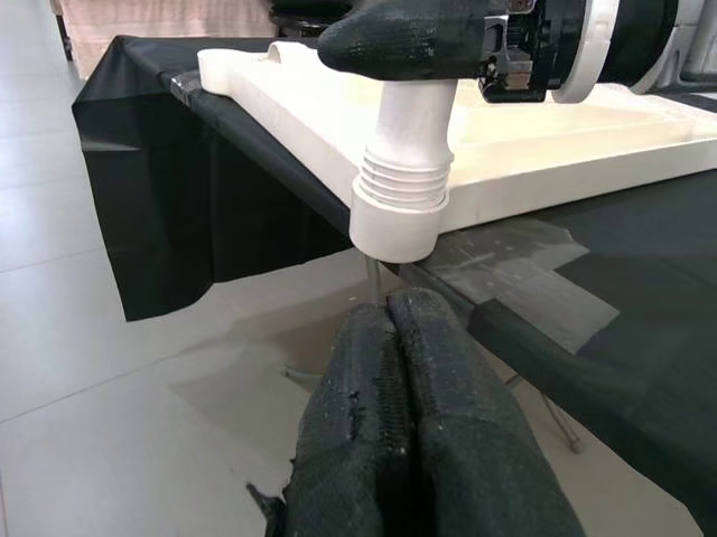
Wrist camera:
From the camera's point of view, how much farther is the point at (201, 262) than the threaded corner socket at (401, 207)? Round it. 58 cm.
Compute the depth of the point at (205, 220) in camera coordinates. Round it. The camera is 80 cm from the point at (205, 220).
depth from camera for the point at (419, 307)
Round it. Depth: 9 cm.
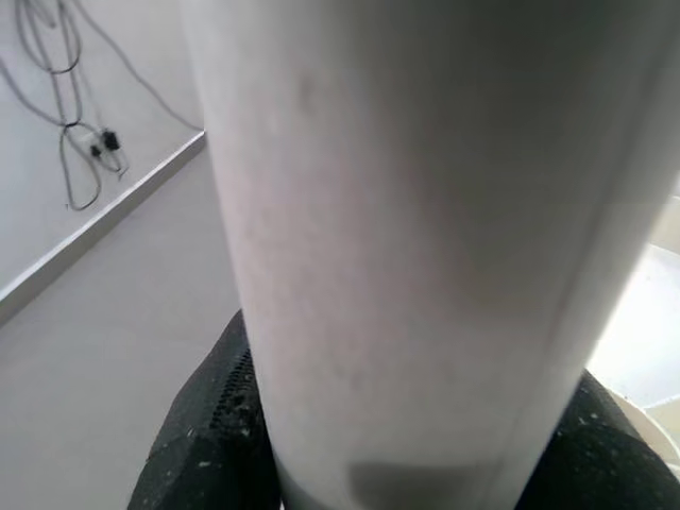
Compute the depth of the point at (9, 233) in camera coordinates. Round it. The camera is 102 cm from the point at (9, 233).
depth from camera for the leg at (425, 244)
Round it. Depth: 5 cm.
